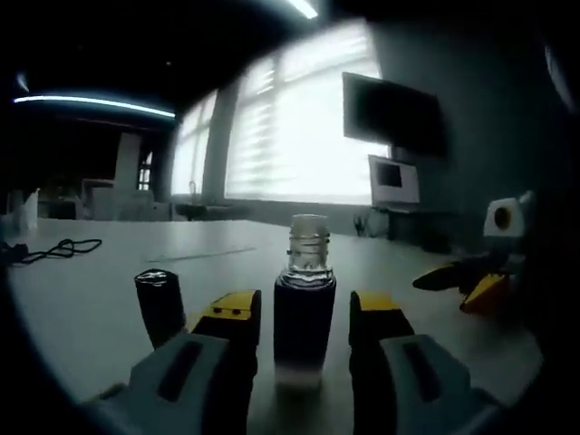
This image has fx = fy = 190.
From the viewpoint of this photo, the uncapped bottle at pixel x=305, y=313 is 0.079 meters away.
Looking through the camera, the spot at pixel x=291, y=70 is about 1.607 meters away.
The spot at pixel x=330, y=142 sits 1.339 meters from the camera.
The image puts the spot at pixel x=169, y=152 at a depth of 3.774 meters.
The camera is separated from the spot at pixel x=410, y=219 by 0.930 meters.
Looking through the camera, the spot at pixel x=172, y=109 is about 3.058 meters away.
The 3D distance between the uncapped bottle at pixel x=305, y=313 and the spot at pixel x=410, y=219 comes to 1.064 meters.
